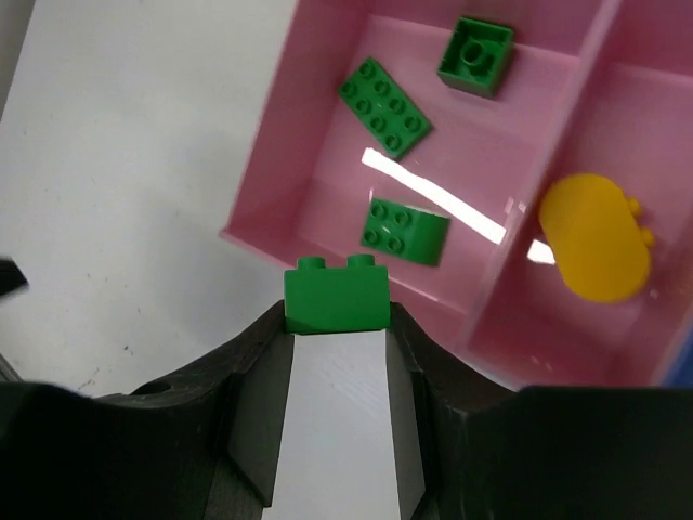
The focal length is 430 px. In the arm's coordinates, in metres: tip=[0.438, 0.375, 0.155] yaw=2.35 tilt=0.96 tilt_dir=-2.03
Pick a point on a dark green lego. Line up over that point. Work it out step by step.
Dark green lego: pixel (337, 296)
Going straight down, the gripper lands at: (339, 311)
Error right in the image ≈ 0.008 m
Error up in the image ≈ 0.007 m
Image right, in the arm's axes = (cos(yaw), sin(yaw)) = (cos(2.35), sin(2.35)) = (-0.703, 0.711)
Image up, in the arm's axes = (-sin(yaw), cos(yaw)) = (-0.711, -0.703)
Move = error right × image right + error up × image up = 0.008 × (-0.703, 0.711) + 0.007 × (-0.711, -0.703) = (-0.011, 0.001) m
Target = tip + move = (0.438, 0.375) + (-0.011, 0.001) = (0.427, 0.376) m
Distance to move = √((-0.011)² + 0.001²) = 0.011 m
Lined up already (within 0.02 m)? 0.011 < 0.02, so yes
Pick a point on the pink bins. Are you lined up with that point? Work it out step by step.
Pink bins: pixel (325, 130)
Going straight down, the gripper lands at: (339, 311)
Error right in the image ≈ -0.075 m
Error up in the image ≈ 0.109 m
Image right, in the arm's axes = (cos(yaw), sin(yaw)) = (cos(2.35), sin(2.35)) = (-0.703, 0.711)
Image up, in the arm's axes = (-sin(yaw), cos(yaw)) = (-0.711, -0.703)
Move = error right × image right + error up × image up = -0.075 × (-0.703, 0.711) + 0.109 × (-0.711, -0.703) = (-0.025, -0.130) m
Target = tip + move = (0.438, 0.375) + (-0.025, -0.130) = (0.413, 0.245) m
Distance to move = √((-0.025)² + (-0.130)²) = 0.132 m
Lined up (within 0.02 m)? 0.132 ≥ 0.02, so no
